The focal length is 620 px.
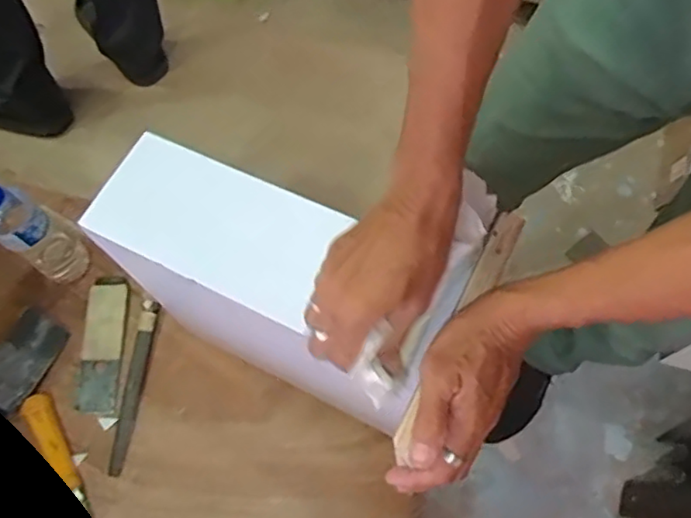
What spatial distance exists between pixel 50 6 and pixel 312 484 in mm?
1402

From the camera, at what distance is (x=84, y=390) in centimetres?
78.6

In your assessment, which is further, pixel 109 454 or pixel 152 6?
pixel 152 6

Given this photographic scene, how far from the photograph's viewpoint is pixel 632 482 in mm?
1124

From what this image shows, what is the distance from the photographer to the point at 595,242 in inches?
50.64

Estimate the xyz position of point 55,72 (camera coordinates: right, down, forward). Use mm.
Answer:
(-679, -437, 1449)

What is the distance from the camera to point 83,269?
846mm

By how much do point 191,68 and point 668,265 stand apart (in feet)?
4.222

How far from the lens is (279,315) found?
0.487m

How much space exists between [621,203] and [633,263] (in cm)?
106.6

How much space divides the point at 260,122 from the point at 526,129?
2.849 feet

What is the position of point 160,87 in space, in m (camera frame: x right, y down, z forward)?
(-0.419, -0.388, 1.397)

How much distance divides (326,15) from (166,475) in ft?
3.829

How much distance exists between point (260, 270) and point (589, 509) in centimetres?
88.0

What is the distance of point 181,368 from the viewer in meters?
0.802

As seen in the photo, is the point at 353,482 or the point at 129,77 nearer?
the point at 353,482

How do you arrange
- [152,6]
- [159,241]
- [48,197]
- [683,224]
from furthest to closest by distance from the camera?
[152,6] > [48,197] > [159,241] > [683,224]

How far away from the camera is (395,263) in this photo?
1.287 feet

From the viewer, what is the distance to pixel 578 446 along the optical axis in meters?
1.129

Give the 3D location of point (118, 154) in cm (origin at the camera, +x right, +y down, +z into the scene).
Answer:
(-49.9, -22.9, 135.8)

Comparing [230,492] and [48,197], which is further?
[48,197]

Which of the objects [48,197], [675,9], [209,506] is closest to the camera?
[675,9]

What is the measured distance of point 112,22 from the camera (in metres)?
1.287
